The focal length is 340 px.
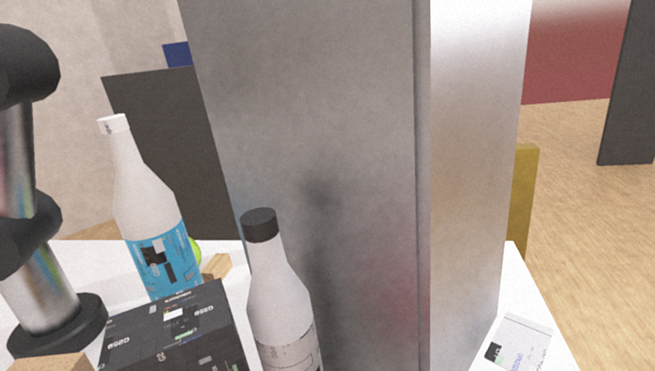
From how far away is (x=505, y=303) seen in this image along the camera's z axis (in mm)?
461

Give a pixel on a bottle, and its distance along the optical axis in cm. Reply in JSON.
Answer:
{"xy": [148, 217], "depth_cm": 42.9}

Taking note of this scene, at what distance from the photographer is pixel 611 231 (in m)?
1.880

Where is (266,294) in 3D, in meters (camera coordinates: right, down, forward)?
(-0.052, 0.093, 0.291)

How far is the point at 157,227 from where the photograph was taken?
1.440ft

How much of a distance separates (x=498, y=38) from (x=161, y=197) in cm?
40.9

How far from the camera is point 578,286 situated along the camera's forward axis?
155.2 centimetres

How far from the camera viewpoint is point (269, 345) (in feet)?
0.998

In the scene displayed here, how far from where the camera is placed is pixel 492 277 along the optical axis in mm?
381

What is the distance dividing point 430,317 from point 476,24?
20.5cm

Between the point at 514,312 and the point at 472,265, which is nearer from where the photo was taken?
the point at 472,265

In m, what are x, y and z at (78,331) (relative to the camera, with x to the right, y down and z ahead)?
(-0.342, 0.200, 0.468)

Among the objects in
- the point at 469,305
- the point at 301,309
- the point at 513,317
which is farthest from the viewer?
the point at 513,317

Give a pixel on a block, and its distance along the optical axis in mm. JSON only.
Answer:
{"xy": [216, 267], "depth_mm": 566}

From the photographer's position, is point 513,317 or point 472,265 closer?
point 472,265

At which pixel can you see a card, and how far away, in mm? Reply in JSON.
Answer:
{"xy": [519, 344], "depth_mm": 402}

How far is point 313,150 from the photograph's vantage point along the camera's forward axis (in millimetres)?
263

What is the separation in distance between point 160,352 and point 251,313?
3.00 inches

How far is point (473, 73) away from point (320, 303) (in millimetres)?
250

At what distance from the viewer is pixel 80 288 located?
24.01 inches
